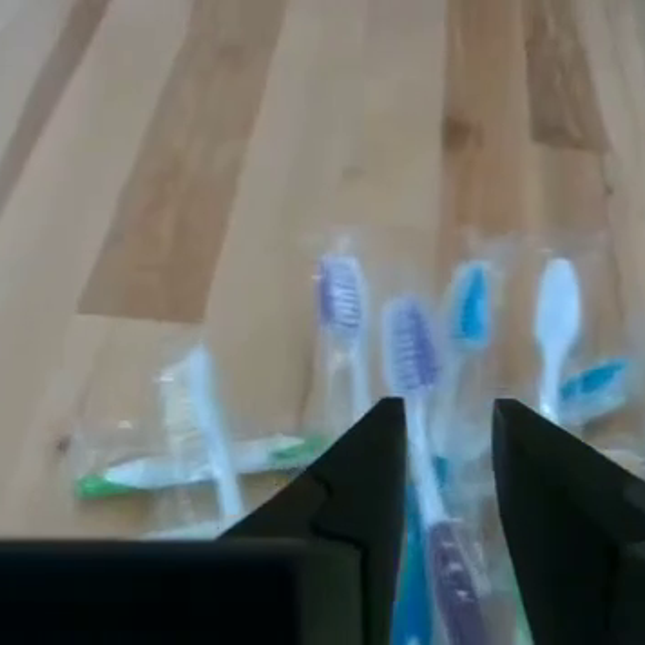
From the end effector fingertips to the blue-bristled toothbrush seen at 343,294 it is 94 millimeters.
